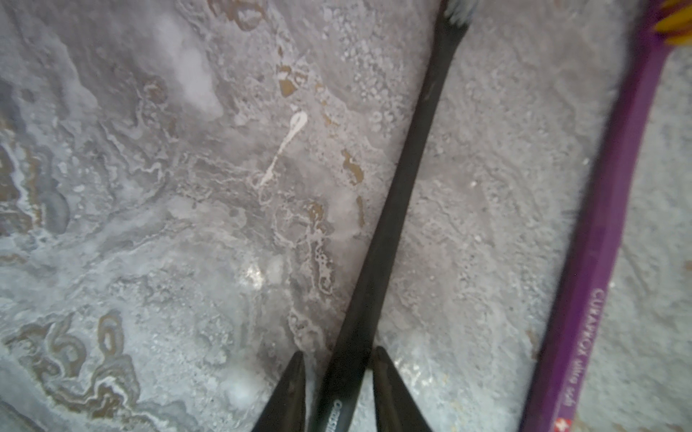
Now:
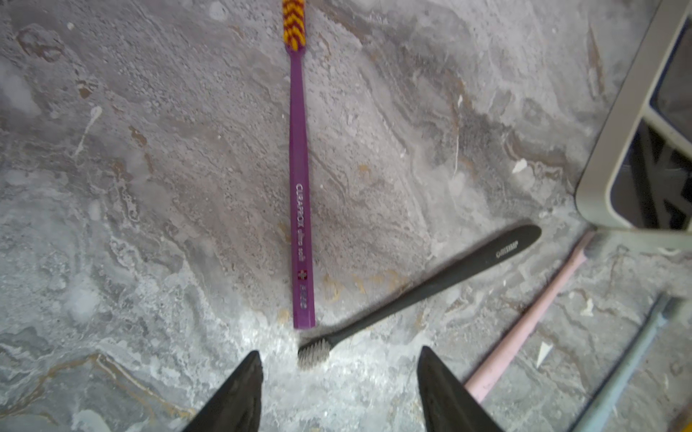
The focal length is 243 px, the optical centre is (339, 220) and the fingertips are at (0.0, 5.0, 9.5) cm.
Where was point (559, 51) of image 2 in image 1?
out of view
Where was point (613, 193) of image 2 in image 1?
out of view
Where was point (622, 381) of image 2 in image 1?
out of view
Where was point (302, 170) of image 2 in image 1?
[607, 262]
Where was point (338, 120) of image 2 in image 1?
[680, 177]
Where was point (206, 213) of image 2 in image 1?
[426, 298]
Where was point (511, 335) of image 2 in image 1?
out of view
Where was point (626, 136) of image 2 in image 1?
out of view
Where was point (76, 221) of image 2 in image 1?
[249, 280]
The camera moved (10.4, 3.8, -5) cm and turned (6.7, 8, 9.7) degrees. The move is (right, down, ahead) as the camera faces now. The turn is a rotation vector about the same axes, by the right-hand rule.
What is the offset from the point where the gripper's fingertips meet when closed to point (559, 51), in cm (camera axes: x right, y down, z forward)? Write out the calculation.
Match in image 1: out of view, so can't triangulate
Depth by eye ≈ 17.4 cm
Right of the camera ≈ 15.8 cm
Down from the camera ≈ -11.4 cm
Offset = (right, down, depth) − fingertips = (15.8, -11.4, 17.4) − (0.0, 5.0, 9.5) = (15.8, -16.4, 7.9) cm
If I closed now, would that point be between the fingertips? no
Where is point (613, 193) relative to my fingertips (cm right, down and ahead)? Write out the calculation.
Match in image 1: out of view, so can't triangulate
Depth by eye ≈ 16.9 cm
Right of the camera = (x − centre x) × depth ÷ focal length = (613 − 339) × 16.9 ÷ 243 = 19.1 cm
Down from the camera = (y − centre y) × depth ÷ focal length = (193 − 220) × 16.9 ÷ 243 = -1.9 cm
Offset = (right, down, depth) − fingertips = (19.1, -1.9, 16.9) − (0.0, 5.0, 9.5) = (19.1, -6.9, 7.4) cm
If I closed now, would that point be between the fingertips? no
